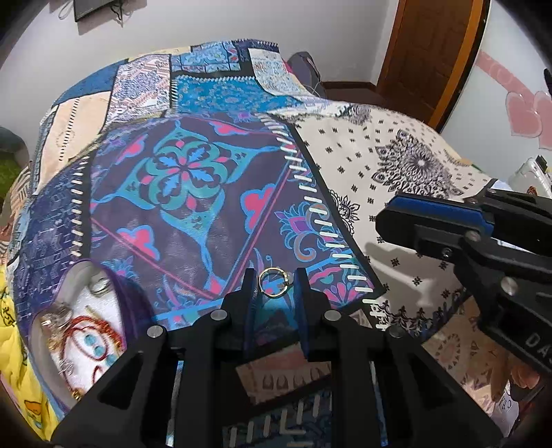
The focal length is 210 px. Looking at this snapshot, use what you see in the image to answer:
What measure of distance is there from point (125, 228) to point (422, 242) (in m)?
0.181

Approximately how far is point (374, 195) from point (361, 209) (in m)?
0.022

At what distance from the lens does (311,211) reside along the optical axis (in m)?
0.163

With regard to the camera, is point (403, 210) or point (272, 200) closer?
point (403, 210)

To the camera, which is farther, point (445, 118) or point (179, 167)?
point (445, 118)

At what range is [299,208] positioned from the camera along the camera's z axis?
0.162 meters

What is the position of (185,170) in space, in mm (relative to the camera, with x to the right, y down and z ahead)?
(-71, -40, 151)

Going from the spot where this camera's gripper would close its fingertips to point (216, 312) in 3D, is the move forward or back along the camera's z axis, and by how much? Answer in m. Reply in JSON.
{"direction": "back", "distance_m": 0.052}

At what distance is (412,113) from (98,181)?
198.0 centimetres

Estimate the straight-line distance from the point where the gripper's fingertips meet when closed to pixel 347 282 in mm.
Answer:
50

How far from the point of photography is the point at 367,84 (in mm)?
1666

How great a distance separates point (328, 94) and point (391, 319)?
1833 mm

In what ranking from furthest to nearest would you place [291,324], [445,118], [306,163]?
[445,118] > [306,163] > [291,324]

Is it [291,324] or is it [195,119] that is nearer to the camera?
[291,324]

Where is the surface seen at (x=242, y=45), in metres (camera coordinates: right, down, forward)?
(-0.104, -0.537, 0.472)

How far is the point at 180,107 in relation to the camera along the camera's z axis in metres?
0.350

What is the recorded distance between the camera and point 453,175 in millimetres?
173

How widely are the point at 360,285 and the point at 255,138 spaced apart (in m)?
0.150

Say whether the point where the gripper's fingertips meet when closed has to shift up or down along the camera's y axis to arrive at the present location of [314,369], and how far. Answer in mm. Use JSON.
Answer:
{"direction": "down", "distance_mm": 50}

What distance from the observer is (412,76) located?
1.172m

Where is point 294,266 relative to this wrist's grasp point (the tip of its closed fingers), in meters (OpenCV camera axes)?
(0.012, -0.005, 0.012)

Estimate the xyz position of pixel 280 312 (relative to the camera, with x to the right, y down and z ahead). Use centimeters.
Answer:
(0.2, 5.5, 12.2)

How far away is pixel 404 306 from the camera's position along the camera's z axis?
0.408 feet

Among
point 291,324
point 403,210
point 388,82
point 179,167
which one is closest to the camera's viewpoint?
point 403,210

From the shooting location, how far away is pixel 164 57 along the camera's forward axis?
1.347ft

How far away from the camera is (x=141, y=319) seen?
0.297 ft

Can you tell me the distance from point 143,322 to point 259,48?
0.711 metres
